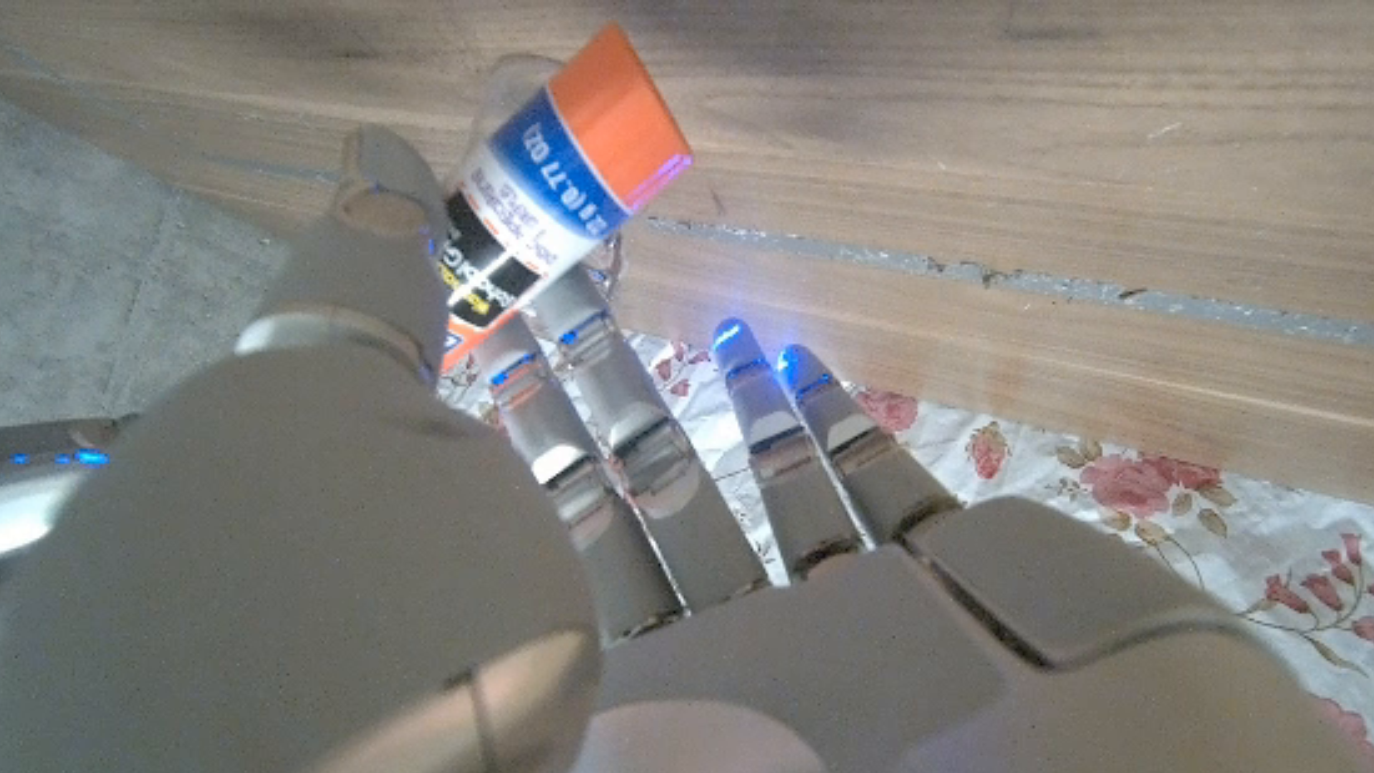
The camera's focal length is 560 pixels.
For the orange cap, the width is 0.016m.
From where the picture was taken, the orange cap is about 0.099m away.
